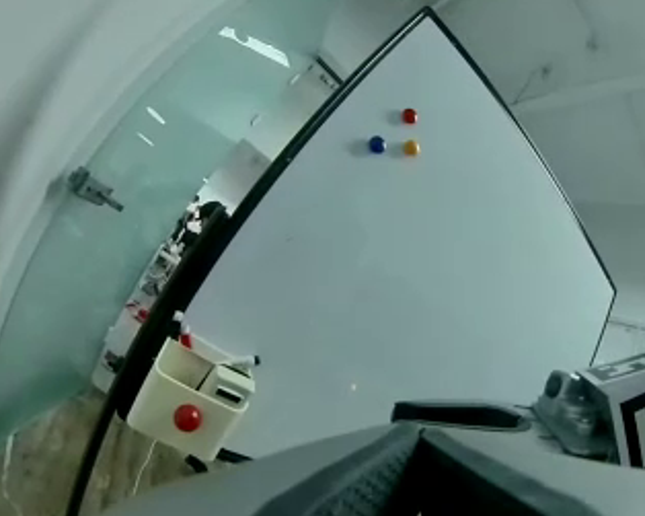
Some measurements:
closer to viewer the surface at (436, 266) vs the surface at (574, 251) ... The surface at (436, 266).
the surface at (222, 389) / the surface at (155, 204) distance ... 1.209 m.
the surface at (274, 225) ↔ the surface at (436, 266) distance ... 0.300 m.
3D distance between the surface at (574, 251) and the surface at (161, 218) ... 1.668 m.
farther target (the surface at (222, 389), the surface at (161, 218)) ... The surface at (161, 218).
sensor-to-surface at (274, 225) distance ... 0.464 m.
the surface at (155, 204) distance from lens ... 1.335 m.
